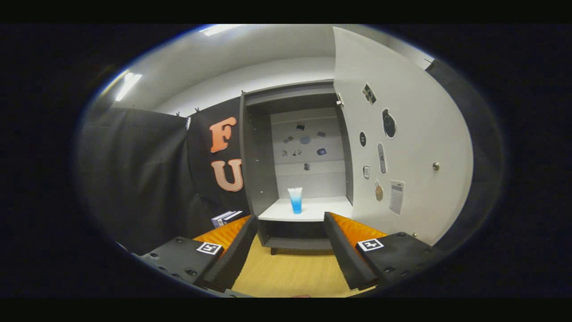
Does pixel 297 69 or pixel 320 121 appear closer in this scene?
pixel 320 121

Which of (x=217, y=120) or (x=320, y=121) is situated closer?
(x=320, y=121)

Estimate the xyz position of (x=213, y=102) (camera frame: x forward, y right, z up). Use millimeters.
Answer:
(1397, -896, 871)

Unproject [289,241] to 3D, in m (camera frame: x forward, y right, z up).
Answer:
(0.630, -0.001, -0.416)

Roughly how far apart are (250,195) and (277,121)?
0.491 meters

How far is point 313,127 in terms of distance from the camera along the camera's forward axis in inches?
29.24

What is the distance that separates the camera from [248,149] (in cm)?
57.0

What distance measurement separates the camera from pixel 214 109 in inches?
44.89

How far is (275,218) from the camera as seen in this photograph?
1.825 feet

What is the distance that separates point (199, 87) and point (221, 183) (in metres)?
1.666

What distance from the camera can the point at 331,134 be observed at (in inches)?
28.31

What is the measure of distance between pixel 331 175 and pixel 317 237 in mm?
370

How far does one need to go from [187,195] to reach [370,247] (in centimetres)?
140.7

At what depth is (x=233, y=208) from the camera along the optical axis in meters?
1.083

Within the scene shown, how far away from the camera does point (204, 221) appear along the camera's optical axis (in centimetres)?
109.3

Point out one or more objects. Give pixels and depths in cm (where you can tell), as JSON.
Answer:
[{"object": "wooden tabletop", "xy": [290, 273], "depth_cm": 46.4}, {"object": "grey cabinet", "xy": [257, 156], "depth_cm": 62.8}, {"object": "small round knob", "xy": [435, 166]}]

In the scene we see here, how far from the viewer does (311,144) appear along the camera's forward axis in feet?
2.453

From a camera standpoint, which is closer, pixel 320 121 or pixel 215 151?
pixel 320 121
